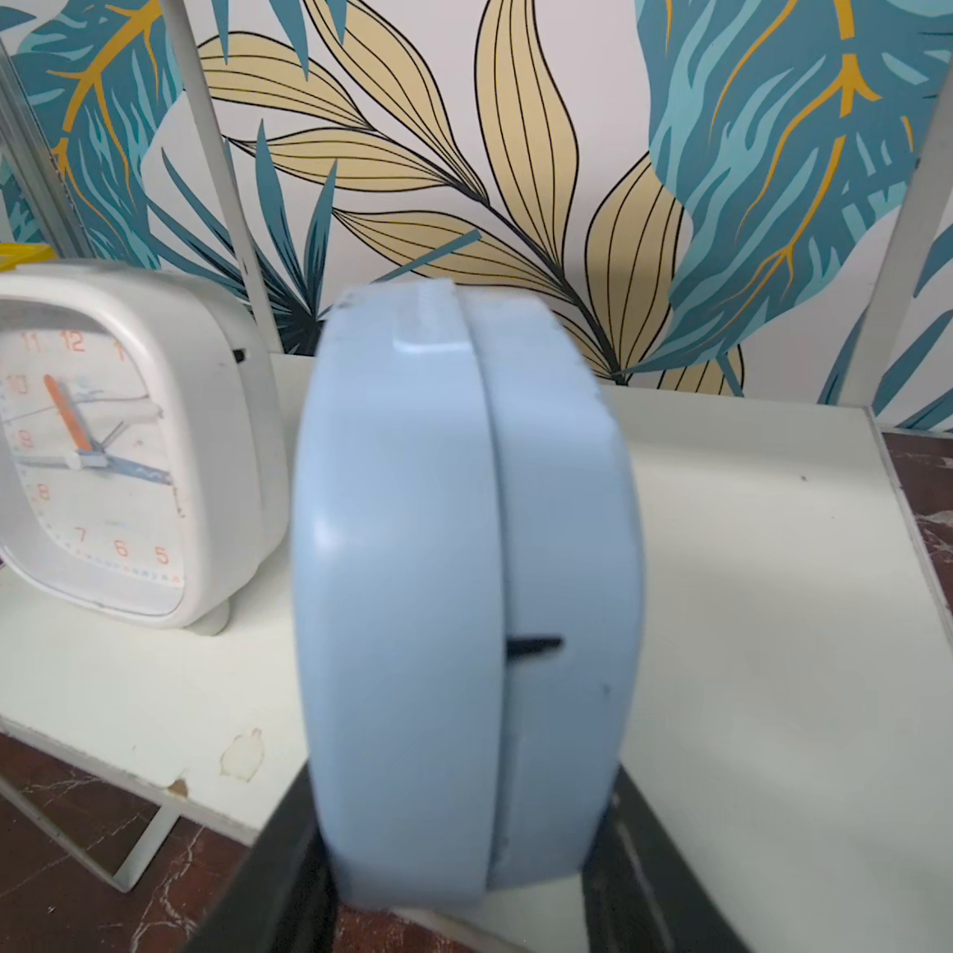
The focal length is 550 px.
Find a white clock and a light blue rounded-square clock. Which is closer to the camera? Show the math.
White clock: at (101, 372), depth ≈ 14.4 cm
Light blue rounded-square clock: at (462, 516), depth ≈ 5.8 cm
Comparison: 5.8 < 14.4
Answer: light blue rounded-square clock
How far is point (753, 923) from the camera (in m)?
0.10
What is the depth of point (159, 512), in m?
0.16
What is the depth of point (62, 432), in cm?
16.0
